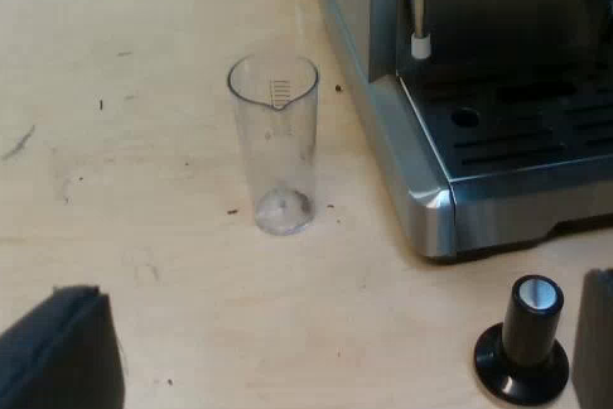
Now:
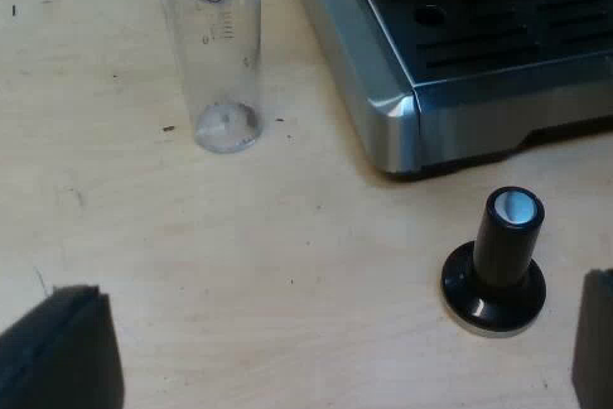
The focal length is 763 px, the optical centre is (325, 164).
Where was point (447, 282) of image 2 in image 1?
[478, 359]
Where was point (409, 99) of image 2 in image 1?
[445, 192]
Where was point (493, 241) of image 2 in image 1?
[518, 324]
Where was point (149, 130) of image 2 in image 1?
[215, 213]
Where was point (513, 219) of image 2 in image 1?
[536, 304]
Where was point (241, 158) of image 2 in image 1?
[296, 240]
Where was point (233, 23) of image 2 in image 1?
[294, 126]
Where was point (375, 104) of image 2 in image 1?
[415, 196]
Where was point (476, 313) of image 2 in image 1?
[505, 389]
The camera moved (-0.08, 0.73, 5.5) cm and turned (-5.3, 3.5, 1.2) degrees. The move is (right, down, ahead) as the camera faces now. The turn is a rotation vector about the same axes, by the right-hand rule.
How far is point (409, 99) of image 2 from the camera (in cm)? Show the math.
Same point in image 1: (445, 192)
Lens distortion: small
Corrected for the turn = (445, 192) rotated by (5.3, -3.5, -1.2) degrees = (398, 119)
Parallax in y = 119 - 99 = 20 px
Pixels from centre = 119 - 164 = -45 px
Depth = (focal length * move down - pixels from centre * move ahead) / parallax = (763 * 0.73 - (-45) * 5.5) / 20 = (556.99 - (-247.5)) / 20 = 804.49 / 20 = 40.2 cm
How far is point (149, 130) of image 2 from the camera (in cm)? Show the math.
Same point in image 1: (215, 213)
Lens distortion: small
Corrected for the turn = (215, 213) rotated by (5.3, -3.5, -1.2) degrees = (167, 145)
Parallax in x = 167 - 149 = 18 px
Pixels from centre = 167 - 325 = -158 px
Depth = (focal length * move right - pixels from centre * move ahead) / parallax = (763 * (-0.08) - (-158) * 5.5) / 18 = (-61.04 - (-869)) / 18 = 807.96 / 18 = 44.9 cm
